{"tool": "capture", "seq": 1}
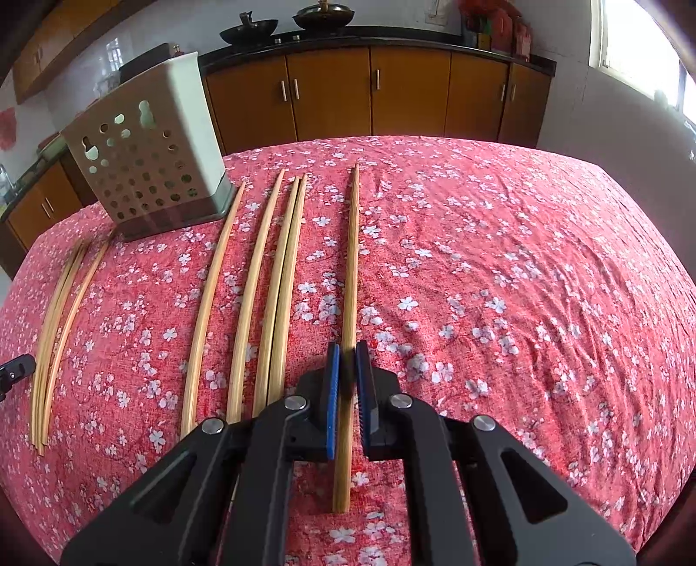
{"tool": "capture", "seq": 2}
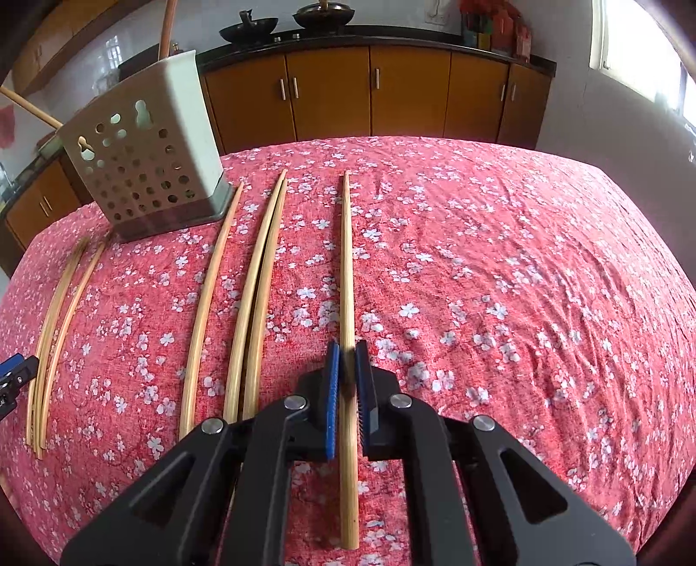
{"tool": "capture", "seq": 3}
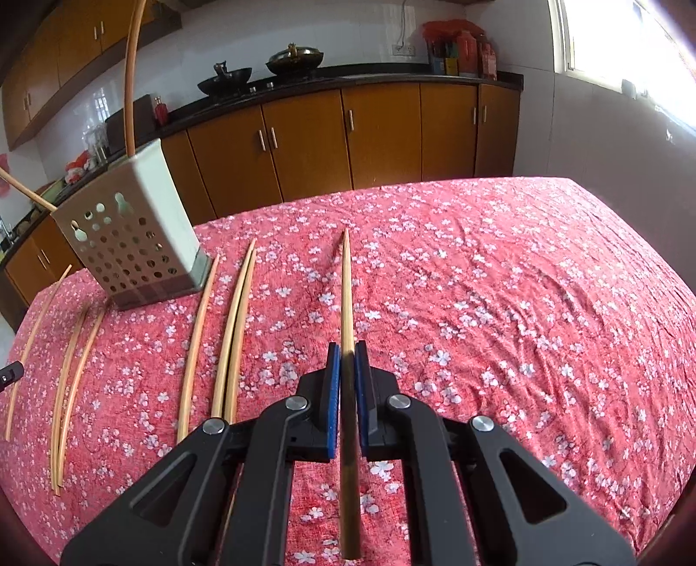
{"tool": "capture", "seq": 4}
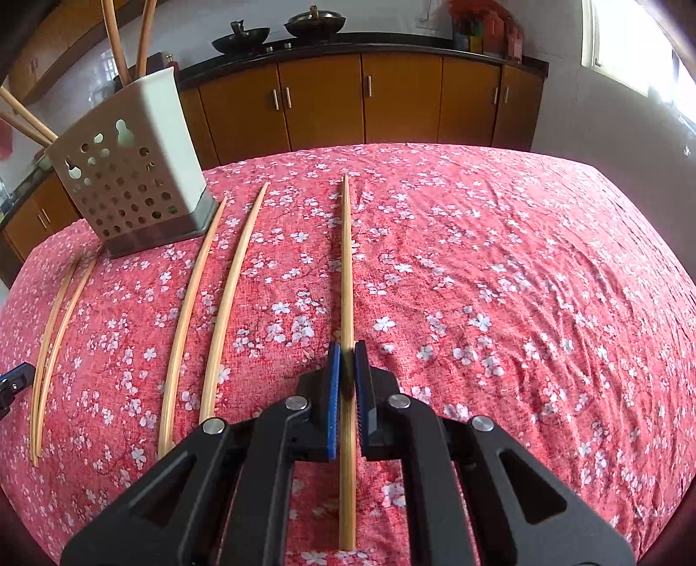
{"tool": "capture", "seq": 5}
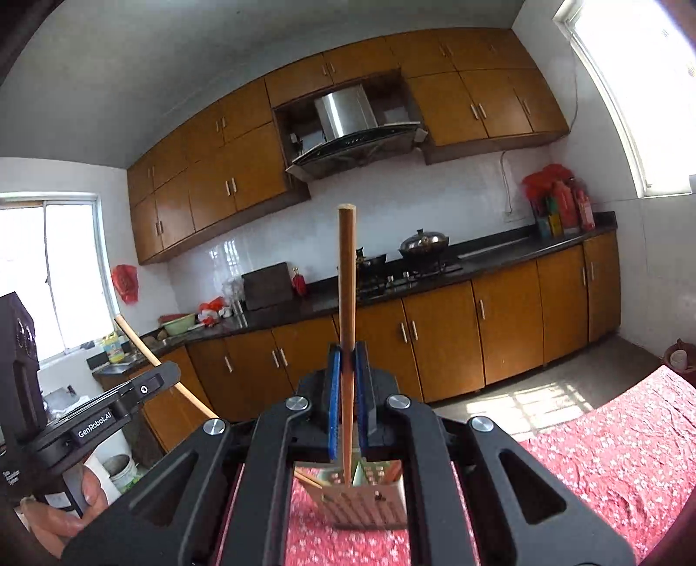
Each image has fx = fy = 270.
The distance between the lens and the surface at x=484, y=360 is 1339 mm.
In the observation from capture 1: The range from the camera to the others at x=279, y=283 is 155 mm.
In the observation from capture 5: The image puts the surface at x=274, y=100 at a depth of 1482 mm.
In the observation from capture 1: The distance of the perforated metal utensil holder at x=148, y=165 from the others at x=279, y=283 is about 149 mm.
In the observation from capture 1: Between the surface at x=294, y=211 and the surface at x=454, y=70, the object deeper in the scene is the surface at x=454, y=70.
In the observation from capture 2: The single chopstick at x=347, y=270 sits 159 mm from the camera.
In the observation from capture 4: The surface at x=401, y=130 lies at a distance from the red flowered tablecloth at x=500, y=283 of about 1350 mm.
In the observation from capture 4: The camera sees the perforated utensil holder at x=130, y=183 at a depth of 150 mm.
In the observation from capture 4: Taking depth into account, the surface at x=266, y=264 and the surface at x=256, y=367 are 74 mm apart.
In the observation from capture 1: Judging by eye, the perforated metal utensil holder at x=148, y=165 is 154 mm from the camera.
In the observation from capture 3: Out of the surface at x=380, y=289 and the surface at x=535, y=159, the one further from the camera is the surface at x=535, y=159.
